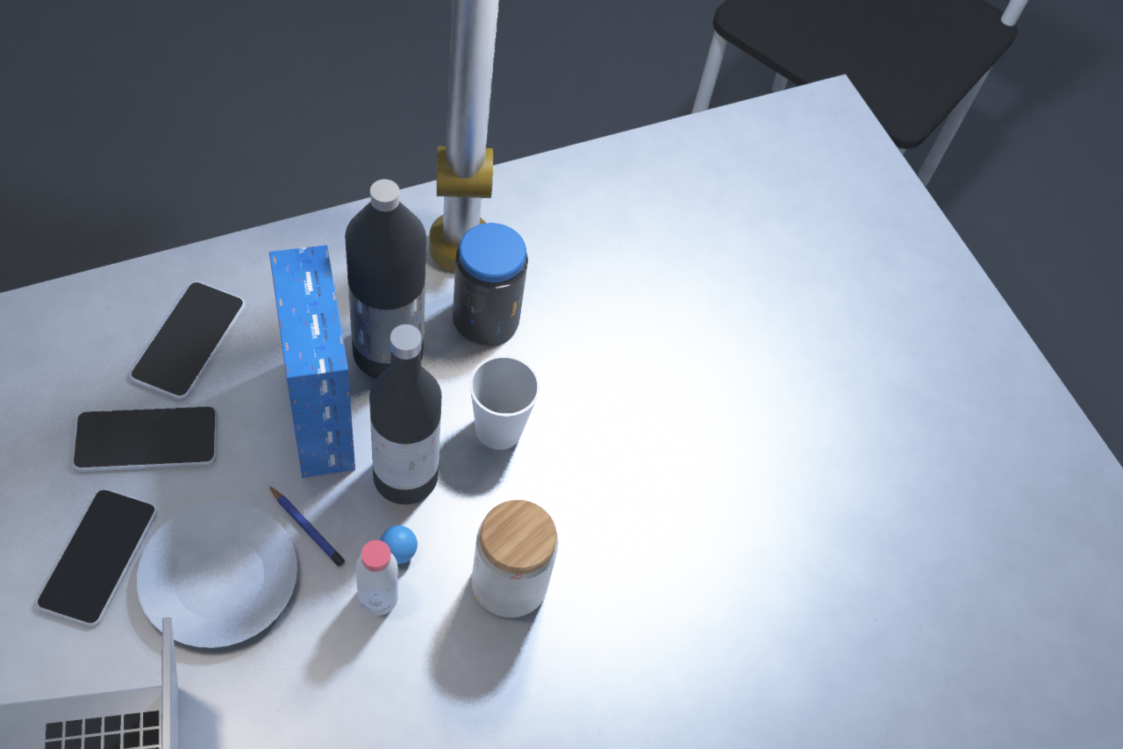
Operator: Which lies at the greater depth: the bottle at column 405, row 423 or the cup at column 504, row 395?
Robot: the cup
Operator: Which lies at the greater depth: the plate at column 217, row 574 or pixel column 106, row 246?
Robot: pixel column 106, row 246
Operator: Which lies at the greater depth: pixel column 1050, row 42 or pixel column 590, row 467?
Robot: pixel column 1050, row 42
